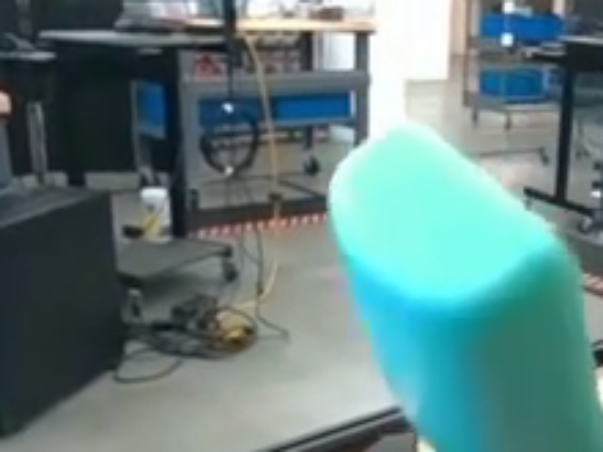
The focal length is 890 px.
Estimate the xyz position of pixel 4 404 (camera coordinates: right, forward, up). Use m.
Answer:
(-0.748, 2.409, -0.463)

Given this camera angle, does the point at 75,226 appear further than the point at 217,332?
No

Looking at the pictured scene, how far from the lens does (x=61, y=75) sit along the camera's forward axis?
3466 millimetres

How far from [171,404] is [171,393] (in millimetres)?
68

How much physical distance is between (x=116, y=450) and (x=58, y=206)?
2.268 feet

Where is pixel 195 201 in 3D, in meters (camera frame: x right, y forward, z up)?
(-0.436, 4.030, 0.097)

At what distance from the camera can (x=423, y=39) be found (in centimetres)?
571.7

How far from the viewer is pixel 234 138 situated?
412.5 cm

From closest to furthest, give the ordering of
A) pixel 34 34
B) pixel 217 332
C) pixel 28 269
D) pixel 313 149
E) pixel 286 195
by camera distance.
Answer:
pixel 28 269, pixel 217 332, pixel 34 34, pixel 286 195, pixel 313 149

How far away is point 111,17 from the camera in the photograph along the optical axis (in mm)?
3483

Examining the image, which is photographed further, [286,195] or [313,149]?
[313,149]

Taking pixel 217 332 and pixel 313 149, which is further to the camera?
pixel 313 149

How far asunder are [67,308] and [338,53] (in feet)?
9.99

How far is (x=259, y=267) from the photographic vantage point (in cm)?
380.9

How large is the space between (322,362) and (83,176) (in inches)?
50.57

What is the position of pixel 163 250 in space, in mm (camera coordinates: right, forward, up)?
(-528, 3679, -107)

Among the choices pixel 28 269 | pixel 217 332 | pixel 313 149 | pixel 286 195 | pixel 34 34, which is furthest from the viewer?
pixel 313 149

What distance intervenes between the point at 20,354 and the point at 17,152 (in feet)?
3.46

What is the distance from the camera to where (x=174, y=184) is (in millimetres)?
3813

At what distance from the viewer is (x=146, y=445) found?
2.39 meters

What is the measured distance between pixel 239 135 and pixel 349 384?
1.71 meters

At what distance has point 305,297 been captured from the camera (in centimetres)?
352.0

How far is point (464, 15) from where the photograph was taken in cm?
572.4
